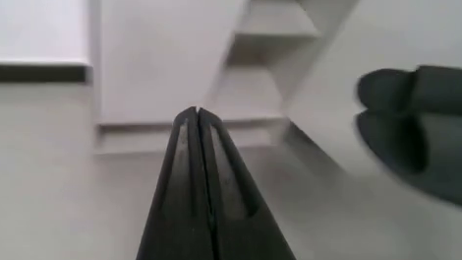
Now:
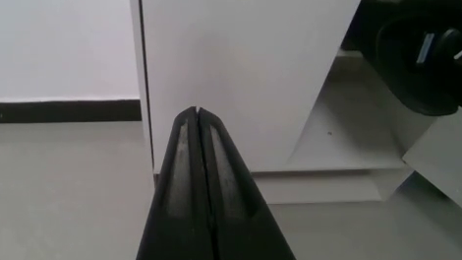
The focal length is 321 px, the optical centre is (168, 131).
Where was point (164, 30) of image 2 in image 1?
[115, 19]
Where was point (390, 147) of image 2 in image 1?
[275, 103]
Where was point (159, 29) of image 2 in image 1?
[111, 18]
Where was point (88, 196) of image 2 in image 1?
[42, 151]
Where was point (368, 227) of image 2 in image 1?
[261, 162]
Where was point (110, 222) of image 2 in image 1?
[64, 170]
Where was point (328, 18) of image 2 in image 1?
[228, 15]
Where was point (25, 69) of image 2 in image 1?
out of view
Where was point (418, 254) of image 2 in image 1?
[292, 178]
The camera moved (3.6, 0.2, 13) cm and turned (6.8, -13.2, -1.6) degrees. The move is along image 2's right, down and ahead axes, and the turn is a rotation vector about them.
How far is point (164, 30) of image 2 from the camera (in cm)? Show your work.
Same point in image 1: (115, 19)
Lens distortion: small
Corrected for the turn = (115, 19) rotated by (-6.8, 13.2, 1.6) degrees = (193, 61)
Shift in y = 61 - 30 = 31 px
Pixels from centre = 61 - 131 = -70 px
Depth = (focal length * move down - pixels from centre * move ahead) / shift = (321 * 0.2 - (-70) * 13) / 31 = (64.2 - (-910)) / 31 = 974.2 / 31 = 31.4 cm
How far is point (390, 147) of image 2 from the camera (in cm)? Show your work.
Same point in image 1: (275, 103)
Lens distortion: too large to triangulate
Estimated depth ~ 50.1 cm
